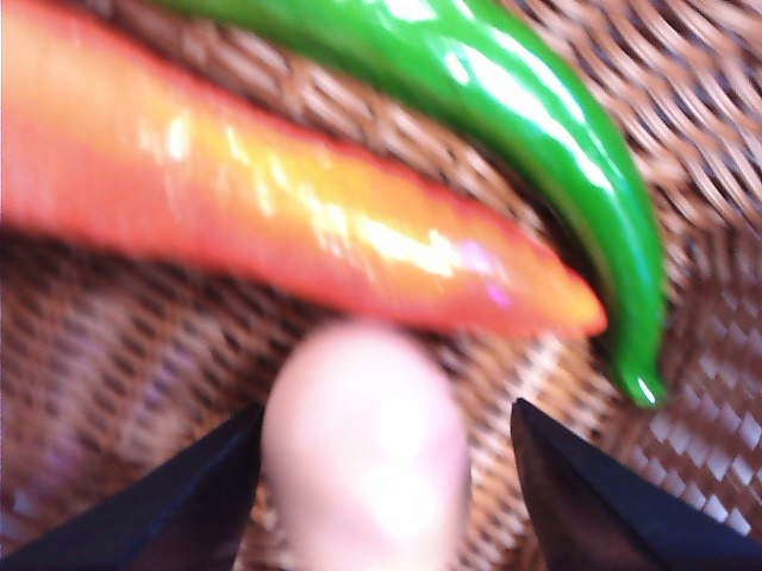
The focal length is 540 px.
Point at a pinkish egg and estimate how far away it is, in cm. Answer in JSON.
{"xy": [363, 446], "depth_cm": 9.7}
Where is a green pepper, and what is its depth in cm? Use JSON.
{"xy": [536, 132], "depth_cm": 10.7}
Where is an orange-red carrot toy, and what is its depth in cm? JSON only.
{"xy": [275, 214], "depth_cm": 9.9}
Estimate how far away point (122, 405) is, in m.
0.135
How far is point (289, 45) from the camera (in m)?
0.103
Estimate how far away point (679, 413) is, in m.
0.142
